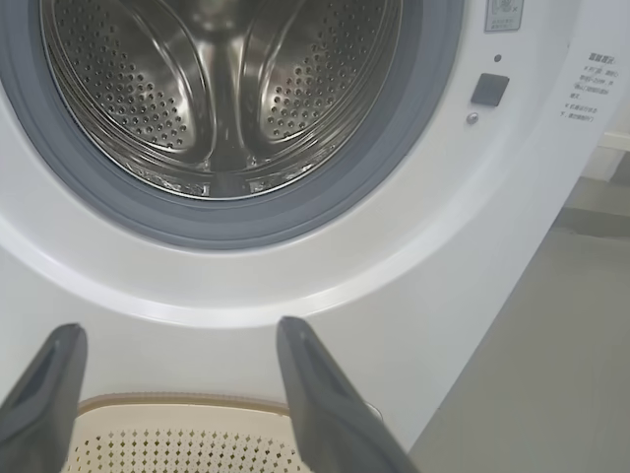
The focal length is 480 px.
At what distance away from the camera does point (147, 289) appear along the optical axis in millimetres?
428

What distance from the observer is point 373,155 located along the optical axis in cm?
40.7

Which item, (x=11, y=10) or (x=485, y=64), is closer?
(x=11, y=10)

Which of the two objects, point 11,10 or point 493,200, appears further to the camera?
point 493,200

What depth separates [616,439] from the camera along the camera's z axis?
0.781 meters

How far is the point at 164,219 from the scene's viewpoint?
0.399 metres

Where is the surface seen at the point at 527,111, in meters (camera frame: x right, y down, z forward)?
(0.150, -0.091, 0.402)

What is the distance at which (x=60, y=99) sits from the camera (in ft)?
1.119

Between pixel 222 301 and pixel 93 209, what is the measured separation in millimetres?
148

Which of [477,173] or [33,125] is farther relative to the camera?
[477,173]

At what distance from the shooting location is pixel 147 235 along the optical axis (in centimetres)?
39.9

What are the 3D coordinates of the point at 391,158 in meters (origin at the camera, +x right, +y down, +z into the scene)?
(0.057, -0.061, 0.407)

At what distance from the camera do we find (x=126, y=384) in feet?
1.543

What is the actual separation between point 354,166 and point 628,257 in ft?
3.827

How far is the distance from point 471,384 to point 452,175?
0.475 m

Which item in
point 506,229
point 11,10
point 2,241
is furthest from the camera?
point 506,229

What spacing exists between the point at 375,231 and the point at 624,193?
1.326 m

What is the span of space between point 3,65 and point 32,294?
0.647ft

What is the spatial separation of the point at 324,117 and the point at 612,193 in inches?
51.68

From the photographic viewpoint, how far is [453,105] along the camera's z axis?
0.395 m

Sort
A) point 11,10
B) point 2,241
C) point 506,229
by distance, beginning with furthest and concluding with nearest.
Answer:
point 506,229, point 2,241, point 11,10

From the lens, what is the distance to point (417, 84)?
0.378 metres

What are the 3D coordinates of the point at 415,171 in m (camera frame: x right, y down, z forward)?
(0.077, -0.051, 0.420)
